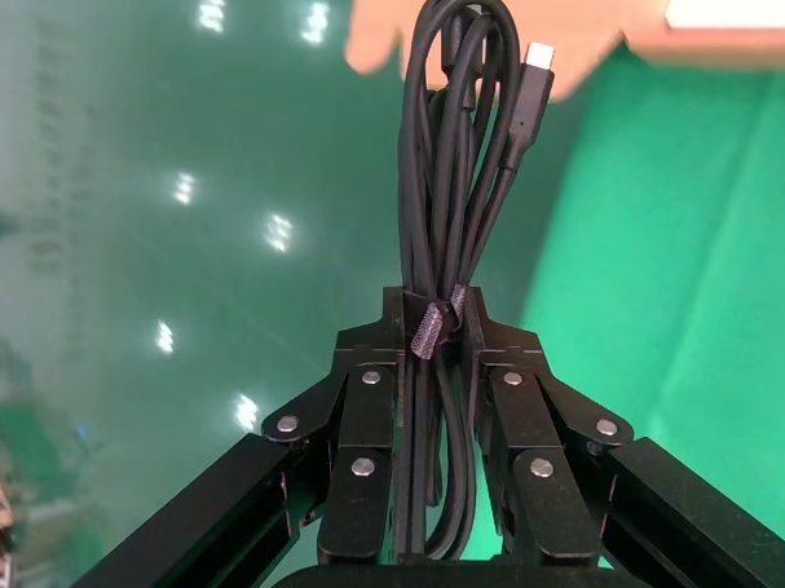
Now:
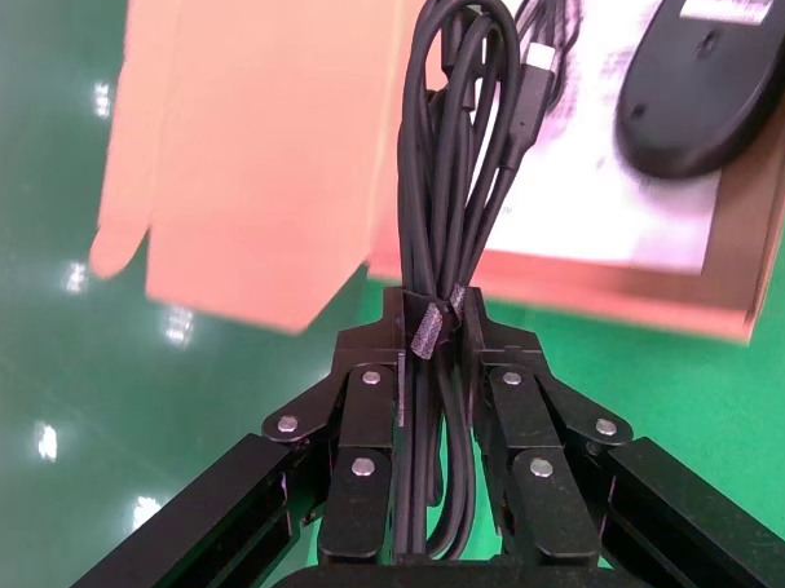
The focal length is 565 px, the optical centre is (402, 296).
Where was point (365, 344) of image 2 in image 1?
on the gripper
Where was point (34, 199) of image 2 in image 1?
[246, 31]
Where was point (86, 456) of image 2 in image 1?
[300, 251]
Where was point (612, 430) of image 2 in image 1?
on the gripper
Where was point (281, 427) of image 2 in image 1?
on the gripper
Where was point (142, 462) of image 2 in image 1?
[358, 246]
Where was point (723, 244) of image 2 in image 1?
out of view
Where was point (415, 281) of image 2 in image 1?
on the gripper
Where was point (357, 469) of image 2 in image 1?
on the gripper
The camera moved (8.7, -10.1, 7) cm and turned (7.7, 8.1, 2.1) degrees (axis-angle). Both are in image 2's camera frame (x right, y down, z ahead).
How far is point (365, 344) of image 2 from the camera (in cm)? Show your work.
In image 1: it moves with the camera, so can't triangulate
Estimated depth ≈ 13.6 cm
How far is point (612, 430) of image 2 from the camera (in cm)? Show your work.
In image 1: it moves with the camera, so can't triangulate
Estimated depth ≈ 10.6 cm
